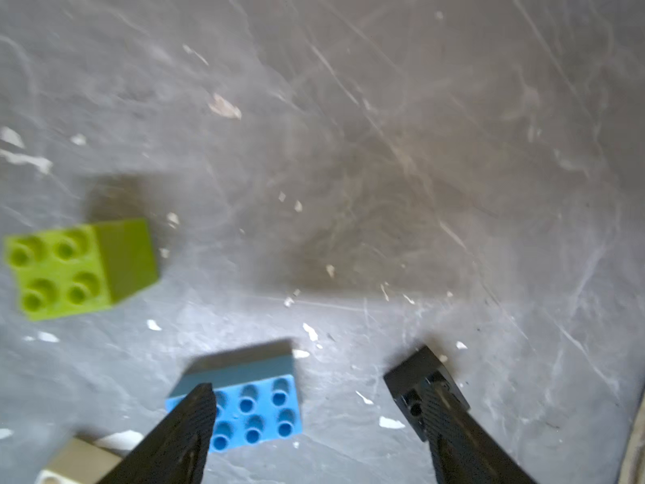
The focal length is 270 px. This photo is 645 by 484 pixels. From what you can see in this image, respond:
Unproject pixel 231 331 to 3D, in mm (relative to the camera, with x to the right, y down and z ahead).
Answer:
(-52, 48, 154)

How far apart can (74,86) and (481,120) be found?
0.21 m

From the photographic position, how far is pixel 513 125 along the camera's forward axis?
15.8 cm

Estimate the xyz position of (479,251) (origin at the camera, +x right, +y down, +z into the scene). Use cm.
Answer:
(9.3, 0.5, 16.4)

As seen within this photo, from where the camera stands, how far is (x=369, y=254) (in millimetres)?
157

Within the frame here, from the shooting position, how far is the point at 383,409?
0.556ft

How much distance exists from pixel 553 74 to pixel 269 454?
26.5cm

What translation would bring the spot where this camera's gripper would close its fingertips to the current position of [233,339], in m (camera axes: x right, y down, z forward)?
(-0.049, 0.001, 0.059)

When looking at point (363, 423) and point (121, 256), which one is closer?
point (121, 256)

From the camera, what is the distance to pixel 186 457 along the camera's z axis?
79 mm

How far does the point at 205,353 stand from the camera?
153 millimetres

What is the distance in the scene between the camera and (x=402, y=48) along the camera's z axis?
14.7 centimetres

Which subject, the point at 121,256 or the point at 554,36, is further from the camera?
the point at 554,36

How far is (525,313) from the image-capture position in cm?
17.2

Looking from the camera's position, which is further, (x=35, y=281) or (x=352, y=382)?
(x=352, y=382)

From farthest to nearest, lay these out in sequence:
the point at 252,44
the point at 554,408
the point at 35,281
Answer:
the point at 554,408 → the point at 252,44 → the point at 35,281

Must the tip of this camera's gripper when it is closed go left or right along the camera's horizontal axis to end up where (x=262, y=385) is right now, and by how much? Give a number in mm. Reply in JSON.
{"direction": "left", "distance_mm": 28}

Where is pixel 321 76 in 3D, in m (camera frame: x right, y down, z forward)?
(-0.001, -0.081, 0.144)

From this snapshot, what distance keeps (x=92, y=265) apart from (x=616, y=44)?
0.28 metres

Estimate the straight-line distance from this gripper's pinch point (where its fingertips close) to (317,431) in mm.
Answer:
92

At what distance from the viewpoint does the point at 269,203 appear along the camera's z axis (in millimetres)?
148

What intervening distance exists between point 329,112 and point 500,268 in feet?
0.43

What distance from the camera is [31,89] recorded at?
0.13m

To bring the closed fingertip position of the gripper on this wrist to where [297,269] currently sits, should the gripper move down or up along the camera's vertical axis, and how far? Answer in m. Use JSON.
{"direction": "up", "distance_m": 0.036}

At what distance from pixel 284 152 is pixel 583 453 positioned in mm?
270

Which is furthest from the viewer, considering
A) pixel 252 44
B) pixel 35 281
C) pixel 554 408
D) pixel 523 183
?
pixel 554 408

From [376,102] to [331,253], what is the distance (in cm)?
8.0
